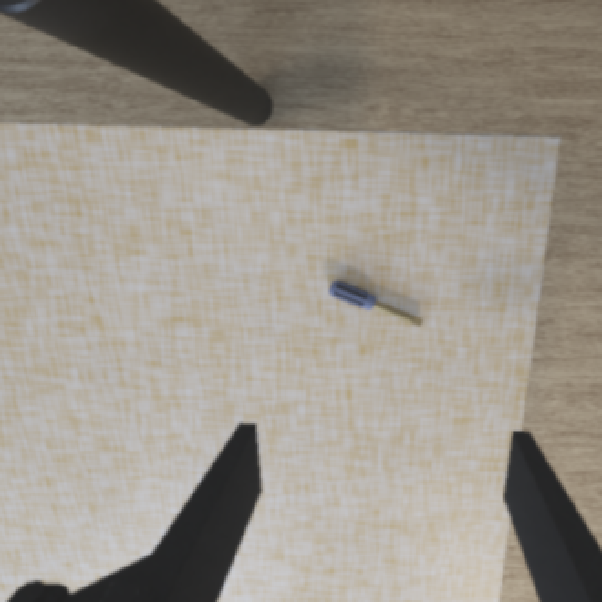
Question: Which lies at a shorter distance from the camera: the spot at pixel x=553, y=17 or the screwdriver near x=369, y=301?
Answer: the screwdriver near x=369, y=301

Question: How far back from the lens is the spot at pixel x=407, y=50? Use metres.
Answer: about 0.907 m

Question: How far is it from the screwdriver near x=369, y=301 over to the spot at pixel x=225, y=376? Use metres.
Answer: about 0.174 m

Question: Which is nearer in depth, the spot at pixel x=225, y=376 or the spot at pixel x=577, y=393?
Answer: the spot at pixel x=225, y=376

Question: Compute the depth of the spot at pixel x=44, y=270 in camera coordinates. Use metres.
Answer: about 0.454 m

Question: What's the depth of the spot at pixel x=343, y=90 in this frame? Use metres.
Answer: about 0.958 m

